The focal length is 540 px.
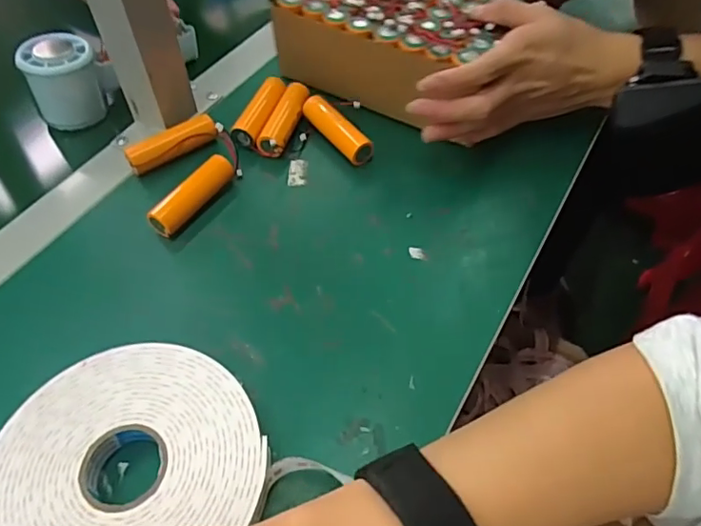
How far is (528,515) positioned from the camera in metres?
0.190

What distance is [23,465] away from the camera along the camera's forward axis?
0.905ft

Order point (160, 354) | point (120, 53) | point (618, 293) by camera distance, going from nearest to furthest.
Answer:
point (160, 354), point (120, 53), point (618, 293)

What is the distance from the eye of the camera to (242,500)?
0.877 ft

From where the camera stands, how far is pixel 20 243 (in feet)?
1.277

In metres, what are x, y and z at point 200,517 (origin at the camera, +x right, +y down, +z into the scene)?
(-0.072, 0.123, 0.262)

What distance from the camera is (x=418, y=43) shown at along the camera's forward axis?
414mm

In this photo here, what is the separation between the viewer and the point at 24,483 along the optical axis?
27.0 centimetres

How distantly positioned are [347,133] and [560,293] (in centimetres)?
85.9

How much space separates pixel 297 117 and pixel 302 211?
0.302ft

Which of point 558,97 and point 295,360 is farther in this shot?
point 558,97

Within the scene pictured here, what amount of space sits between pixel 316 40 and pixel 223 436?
1.049 feet

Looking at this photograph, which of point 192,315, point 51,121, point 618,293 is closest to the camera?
point 192,315

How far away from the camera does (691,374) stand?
212 mm

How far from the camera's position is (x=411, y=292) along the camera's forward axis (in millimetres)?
365

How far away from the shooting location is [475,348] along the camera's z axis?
337mm

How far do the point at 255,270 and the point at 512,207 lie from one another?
0.646 feet

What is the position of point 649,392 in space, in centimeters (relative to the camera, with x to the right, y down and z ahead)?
(11.6, 5.0, 21.1)

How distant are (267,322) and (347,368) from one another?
0.060 meters

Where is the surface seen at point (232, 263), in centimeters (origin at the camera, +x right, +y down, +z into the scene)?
(-8.2, 0.0, 37.9)

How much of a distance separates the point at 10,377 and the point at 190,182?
0.578 ft

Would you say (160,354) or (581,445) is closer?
(581,445)

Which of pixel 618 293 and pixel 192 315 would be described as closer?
pixel 192 315
